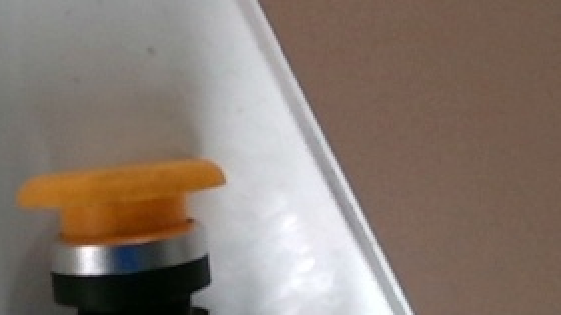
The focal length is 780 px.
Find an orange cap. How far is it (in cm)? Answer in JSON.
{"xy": [136, 202], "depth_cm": 13.9}
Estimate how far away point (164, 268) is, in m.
0.136
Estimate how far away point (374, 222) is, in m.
0.373
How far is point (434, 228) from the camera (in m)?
0.374
